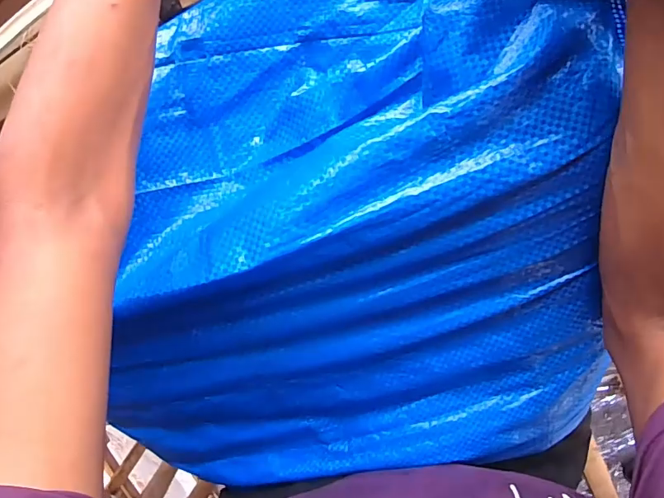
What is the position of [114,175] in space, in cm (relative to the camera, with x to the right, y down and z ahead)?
(-10.6, -3.3, 23.0)

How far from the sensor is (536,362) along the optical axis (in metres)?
0.335

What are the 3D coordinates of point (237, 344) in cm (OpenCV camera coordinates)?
(-6.3, 6.7, 34.0)

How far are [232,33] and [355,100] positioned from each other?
3.93 inches

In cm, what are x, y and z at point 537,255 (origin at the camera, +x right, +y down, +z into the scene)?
(12.2, 0.7, 28.5)

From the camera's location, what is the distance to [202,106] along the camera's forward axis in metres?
0.331

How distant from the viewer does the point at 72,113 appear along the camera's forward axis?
0.205 metres

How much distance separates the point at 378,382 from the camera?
354 mm

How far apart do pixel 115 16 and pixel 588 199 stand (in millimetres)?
273

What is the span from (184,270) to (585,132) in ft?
0.781

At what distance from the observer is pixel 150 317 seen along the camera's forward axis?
1.060 feet

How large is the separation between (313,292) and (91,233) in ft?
0.450

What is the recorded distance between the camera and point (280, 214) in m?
0.269

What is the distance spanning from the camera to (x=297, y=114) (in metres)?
0.322

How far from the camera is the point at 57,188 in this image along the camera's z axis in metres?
0.198

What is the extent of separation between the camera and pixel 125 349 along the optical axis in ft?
1.145

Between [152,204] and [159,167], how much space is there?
0.090ft
